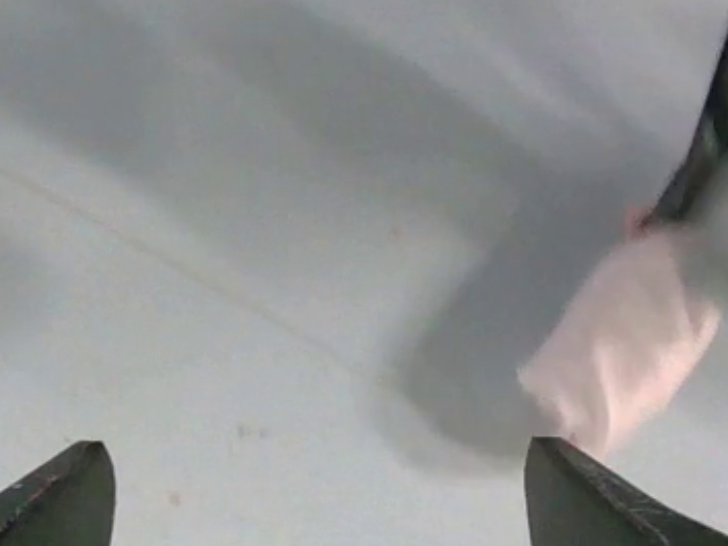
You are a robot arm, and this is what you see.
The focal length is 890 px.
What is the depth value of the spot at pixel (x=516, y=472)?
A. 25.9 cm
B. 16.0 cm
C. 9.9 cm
A

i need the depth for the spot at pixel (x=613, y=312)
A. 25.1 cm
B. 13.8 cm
A

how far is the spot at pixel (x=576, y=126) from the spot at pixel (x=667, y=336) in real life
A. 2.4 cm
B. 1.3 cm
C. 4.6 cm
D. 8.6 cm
D

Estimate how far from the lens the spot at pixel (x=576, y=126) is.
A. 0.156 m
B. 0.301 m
B

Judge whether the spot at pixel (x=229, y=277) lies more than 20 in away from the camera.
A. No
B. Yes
A

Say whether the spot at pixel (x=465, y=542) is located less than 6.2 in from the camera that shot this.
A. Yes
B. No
B

